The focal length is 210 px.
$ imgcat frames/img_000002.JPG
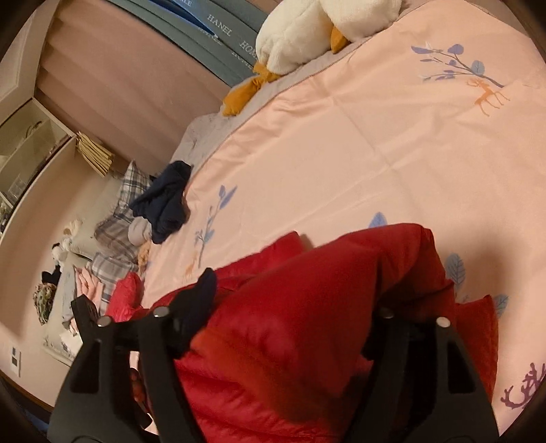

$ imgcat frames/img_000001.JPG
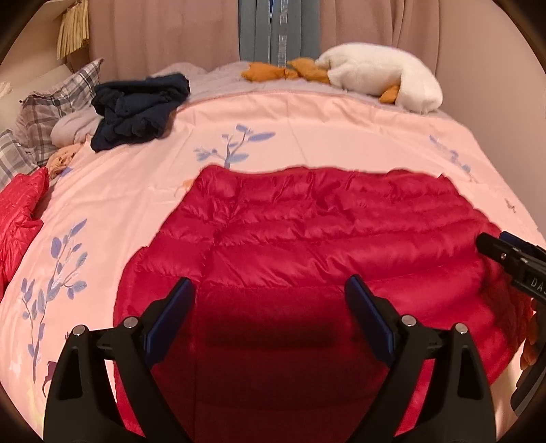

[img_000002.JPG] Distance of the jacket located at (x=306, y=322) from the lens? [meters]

0.063 m.

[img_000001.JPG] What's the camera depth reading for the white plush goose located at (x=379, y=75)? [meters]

0.514 m.

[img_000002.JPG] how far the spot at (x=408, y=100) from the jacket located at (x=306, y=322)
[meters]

0.313 m.

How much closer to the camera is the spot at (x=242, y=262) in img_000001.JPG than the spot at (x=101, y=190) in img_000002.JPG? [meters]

1.222 m.

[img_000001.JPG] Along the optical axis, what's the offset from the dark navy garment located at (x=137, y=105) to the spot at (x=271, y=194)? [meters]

-0.203 m.

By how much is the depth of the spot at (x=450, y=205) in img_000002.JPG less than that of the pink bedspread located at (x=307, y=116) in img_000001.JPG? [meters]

0.360 m.

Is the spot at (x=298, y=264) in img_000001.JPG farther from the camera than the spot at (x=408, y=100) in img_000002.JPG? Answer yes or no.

No.

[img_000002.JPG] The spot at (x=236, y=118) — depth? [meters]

0.632 m.

